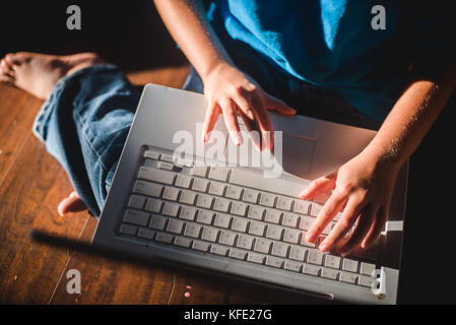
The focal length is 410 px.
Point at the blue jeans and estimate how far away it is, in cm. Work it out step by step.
Pixel: (113, 107)
Opposite edges: (37, 134), (378, 122)
Size in the image = √((378 - 37)² + (134 - 122)²) = 341 px
Real size ≈ 45.8 cm
Distance from the camera = focal length · real size / size in the image = 410 · 45.8 / 341 = 55.1 cm
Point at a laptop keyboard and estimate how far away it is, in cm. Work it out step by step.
Pixel: (233, 218)
Opposite edges: (133, 186), (375, 265)
Size in the image = √((375 - 133)² + (265 - 186)²) = 255 px
Real size ≈ 27.1 cm
Distance from the camera = focal length · real size / size in the image = 410 · 27.1 / 255 = 43.6 cm
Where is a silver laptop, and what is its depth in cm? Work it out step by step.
Pixel: (242, 203)
Opposite edges: (120, 164), (400, 255)
Size in the image = √((400 - 120)² + (255 - 164)²) = 294 px
Real size ≈ 31.6 cm
Distance from the camera = focal length · real size / size in the image = 410 · 31.6 / 294 = 44.1 cm
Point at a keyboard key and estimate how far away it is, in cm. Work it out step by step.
Pixel: (156, 175)
Opposite edges: (139, 172), (173, 179)
Size in the image = √((173 - 139)² + (179 - 172)²) = 35 px
Real size ≈ 3.7 cm
Distance from the camera = focal length · real size / size in the image = 410 · 3.7 / 35 = 43.3 cm
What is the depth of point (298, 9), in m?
0.45
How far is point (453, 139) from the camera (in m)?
0.65
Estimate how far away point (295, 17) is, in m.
0.45
